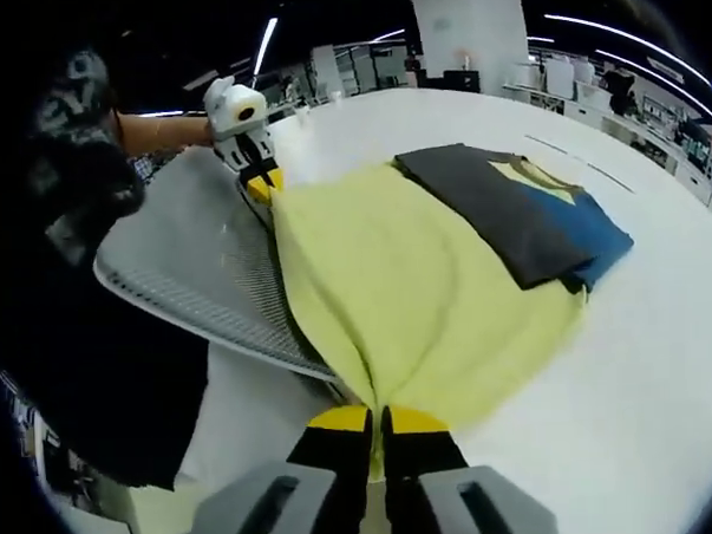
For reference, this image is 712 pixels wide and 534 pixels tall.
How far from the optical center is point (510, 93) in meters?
1.802

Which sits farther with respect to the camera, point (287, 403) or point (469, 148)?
point (469, 148)

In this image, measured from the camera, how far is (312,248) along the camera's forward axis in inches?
8.30

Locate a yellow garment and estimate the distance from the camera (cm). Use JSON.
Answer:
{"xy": [420, 280], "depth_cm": 18.1}

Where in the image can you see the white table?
(645,375)

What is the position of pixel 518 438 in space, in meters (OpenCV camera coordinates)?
(0.095, 0.100, 0.097)

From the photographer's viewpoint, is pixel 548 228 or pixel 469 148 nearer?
pixel 548 228

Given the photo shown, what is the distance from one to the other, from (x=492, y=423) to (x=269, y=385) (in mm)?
160

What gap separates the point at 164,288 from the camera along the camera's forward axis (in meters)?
0.099

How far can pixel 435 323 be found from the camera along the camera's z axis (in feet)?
0.497

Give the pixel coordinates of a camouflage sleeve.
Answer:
(78, 138)

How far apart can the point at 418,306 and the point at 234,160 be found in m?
0.295

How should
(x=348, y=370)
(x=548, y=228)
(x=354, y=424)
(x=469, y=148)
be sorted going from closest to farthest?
1. (x=354, y=424)
2. (x=348, y=370)
3. (x=548, y=228)
4. (x=469, y=148)

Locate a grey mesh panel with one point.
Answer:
[196,268]

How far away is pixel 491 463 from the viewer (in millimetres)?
92

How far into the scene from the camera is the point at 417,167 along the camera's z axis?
1.044 feet

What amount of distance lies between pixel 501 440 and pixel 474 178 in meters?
0.289

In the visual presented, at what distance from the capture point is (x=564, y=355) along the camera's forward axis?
0.396 feet

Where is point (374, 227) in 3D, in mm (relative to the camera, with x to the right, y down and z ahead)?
(18, -38, 236)

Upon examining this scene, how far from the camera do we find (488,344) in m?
0.134

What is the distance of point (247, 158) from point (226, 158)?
3.0 cm
